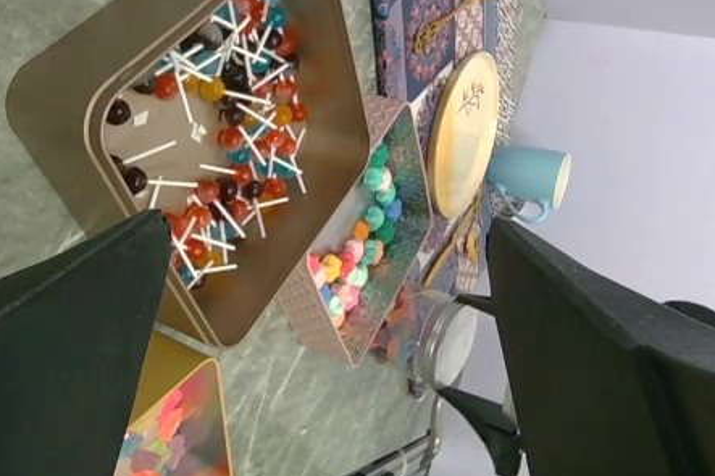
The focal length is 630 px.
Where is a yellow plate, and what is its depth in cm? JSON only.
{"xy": [468, 108], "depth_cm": 77.7}
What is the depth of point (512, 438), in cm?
49.7
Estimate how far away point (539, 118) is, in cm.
104.2
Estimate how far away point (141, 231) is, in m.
0.13
